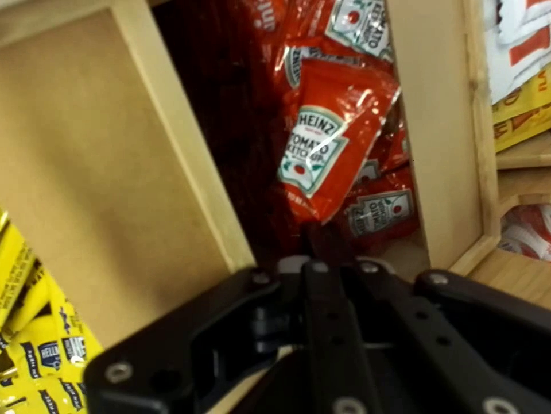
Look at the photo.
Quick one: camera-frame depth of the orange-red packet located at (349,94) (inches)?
5.4 in

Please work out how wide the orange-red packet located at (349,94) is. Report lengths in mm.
28 mm

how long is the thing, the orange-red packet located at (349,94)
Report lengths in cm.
5.4 cm

